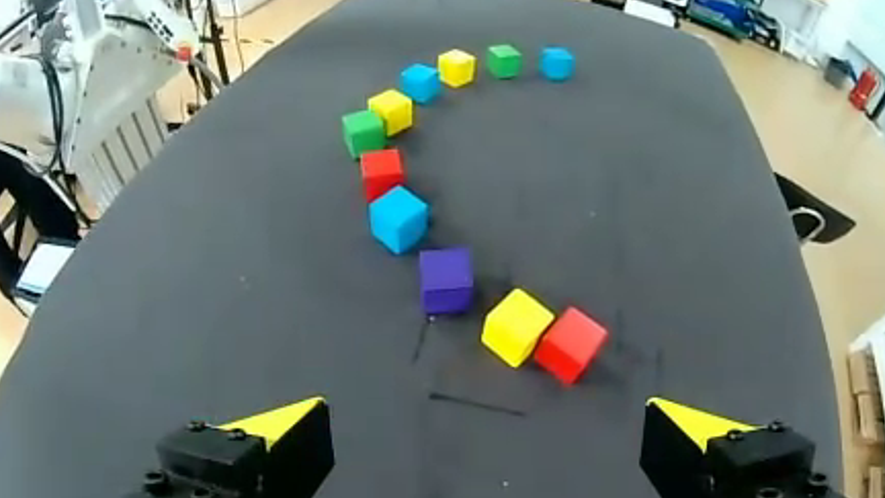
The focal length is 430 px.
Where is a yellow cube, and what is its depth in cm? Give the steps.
Pixel: (519, 320)
Edges: (494, 354), (536, 300)
Span in pixels = √((536 - 494)² + (354 - 300)²) = 68 px
Real span ≈ 4.2 cm
Depth = focal length · real span / span in pixels = 430 · 4.2 / 68 = 26.6 cm
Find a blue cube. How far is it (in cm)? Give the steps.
Pixel: (400, 216)
Edges: (379, 199), (421, 241)
Span in pixels = √((421 - 379)² + (241 - 199)²) = 59 px
Real span ≈ 4.3 cm
Depth = focal length · real span / span in pixels = 430 · 4.3 / 59 = 31.3 cm
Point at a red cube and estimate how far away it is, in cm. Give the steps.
Pixel: (574, 341)
Edges: (549, 372), (590, 318)
Span in pixels = √((590 - 549)² + (372 - 318)²) = 68 px
Real span ≈ 4.1 cm
Depth = focal length · real span / span in pixels = 430 · 4.1 / 68 = 25.9 cm
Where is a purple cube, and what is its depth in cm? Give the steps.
Pixel: (445, 267)
Edges: (447, 249), (447, 314)
Span in pixels = 314 - 249 = 65 px
Real span ≈ 4.2 cm
Depth = focal length · real span / span in pixels = 430 · 4.2 / 65 = 27.8 cm
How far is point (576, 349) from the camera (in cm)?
24.3
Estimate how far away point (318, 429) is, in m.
0.098
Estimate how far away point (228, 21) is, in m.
2.147
